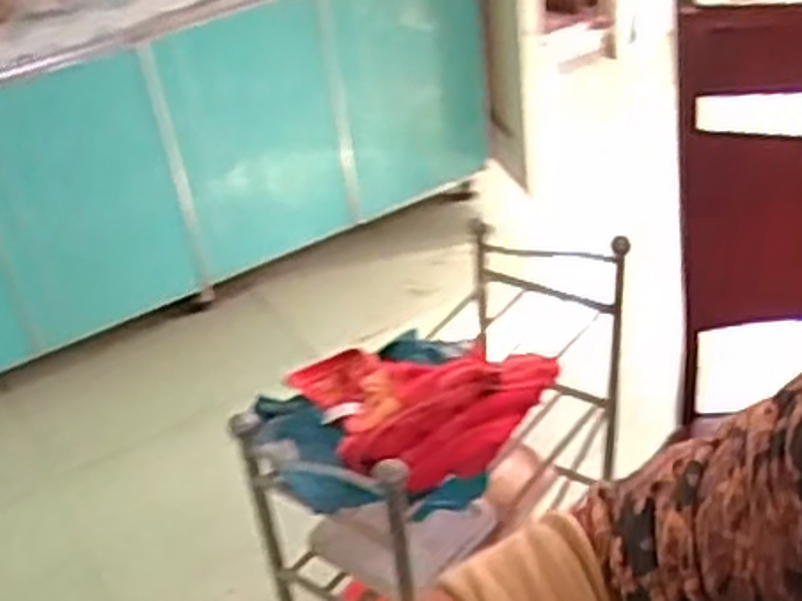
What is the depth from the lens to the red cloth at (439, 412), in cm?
131.6
